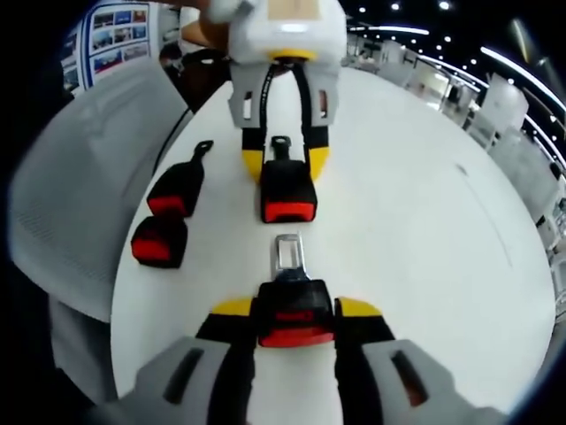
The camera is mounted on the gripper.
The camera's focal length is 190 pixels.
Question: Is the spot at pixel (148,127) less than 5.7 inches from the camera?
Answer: no

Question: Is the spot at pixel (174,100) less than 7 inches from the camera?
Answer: no

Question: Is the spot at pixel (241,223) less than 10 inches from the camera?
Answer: yes

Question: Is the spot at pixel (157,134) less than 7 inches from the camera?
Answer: no

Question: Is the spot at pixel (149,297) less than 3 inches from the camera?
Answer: no

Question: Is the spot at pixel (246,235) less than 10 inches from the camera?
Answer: yes

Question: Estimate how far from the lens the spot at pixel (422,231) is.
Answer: approximately 7.2 inches

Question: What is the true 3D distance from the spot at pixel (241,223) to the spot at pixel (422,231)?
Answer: approximately 8.0 inches

